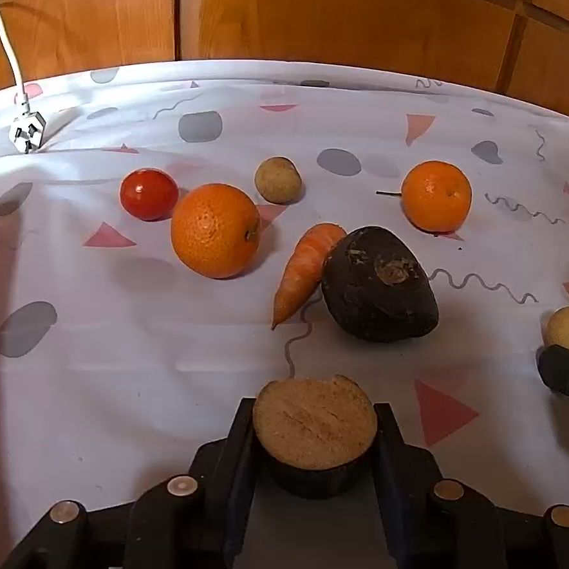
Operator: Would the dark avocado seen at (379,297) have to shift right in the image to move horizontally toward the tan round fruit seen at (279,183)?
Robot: no
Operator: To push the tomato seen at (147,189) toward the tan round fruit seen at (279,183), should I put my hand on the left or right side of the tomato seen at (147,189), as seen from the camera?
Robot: left
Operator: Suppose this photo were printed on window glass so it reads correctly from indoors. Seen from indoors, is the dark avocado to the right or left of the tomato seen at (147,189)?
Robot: right
